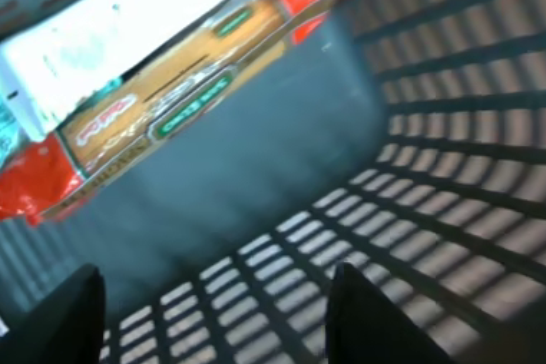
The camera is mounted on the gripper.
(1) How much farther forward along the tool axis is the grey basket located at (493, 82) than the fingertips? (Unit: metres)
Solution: Roughly 0.190 m
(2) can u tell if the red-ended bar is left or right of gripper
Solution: Left
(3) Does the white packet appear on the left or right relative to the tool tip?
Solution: Left
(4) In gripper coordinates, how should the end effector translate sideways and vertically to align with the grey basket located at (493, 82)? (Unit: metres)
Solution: Right by 0.172 m and down by 0.026 m
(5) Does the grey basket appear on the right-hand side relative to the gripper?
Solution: Yes
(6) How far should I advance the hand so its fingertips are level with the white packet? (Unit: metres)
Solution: Roughly 0.251 m
